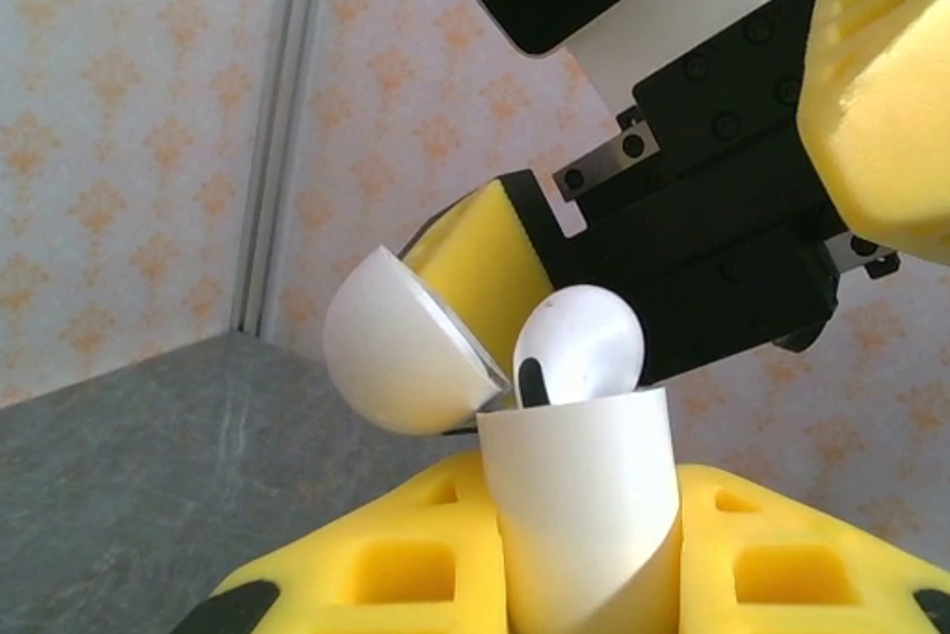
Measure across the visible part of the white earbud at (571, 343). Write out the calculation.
Real size ≈ 1.5 cm
Edge pixels: (513, 352), (642, 334)
Size in pixels = √((642 − 513)² + (352 − 334)²) = 130 px
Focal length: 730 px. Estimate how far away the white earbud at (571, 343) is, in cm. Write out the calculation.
Distance from the camera = focal length × real size ÷ size in pixels = 730 × 1.5 ÷ 130 = 8.4 cm
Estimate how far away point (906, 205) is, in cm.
8.1
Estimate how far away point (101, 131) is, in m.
0.665
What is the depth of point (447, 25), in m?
0.793
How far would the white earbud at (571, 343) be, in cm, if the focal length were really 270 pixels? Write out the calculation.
Distance from the camera = focal length × real size ÷ size in pixels = 270 × 1.5 ÷ 130 = 3.1 cm
